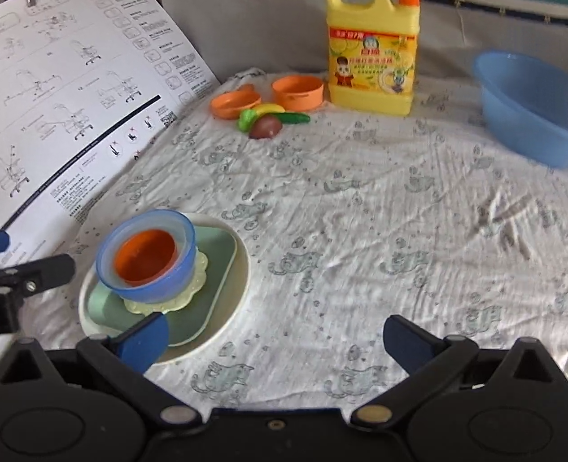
<question>Not the pixel distance, the real one: how far is pixel 469,396 from the green square plate at 218,272 (cm)?</question>
<answer>28.2 cm</answer>
<question>The cream round plate at 238,295: less than 70 cm from camera? (Y/N)</question>
<answer>Y</answer>
<question>What's the camera's distance to the blue bowl at 177,275 (cm)?</question>
<answer>28.0 cm</answer>
<question>How much extra distance from the camera does pixel 58,151 have compared with the orange bowl at 146,254 (cm)?</question>
<answer>13.3 cm</answer>
<question>Pixel 469,396 vs the green square plate at 218,272: is the first one nearer the camera? (Y/N)</question>
<answer>Y</answer>
<question>Pixel 97,318: how much farther than pixel 412,423 (cm)?</question>
<answer>24.1 cm</answer>
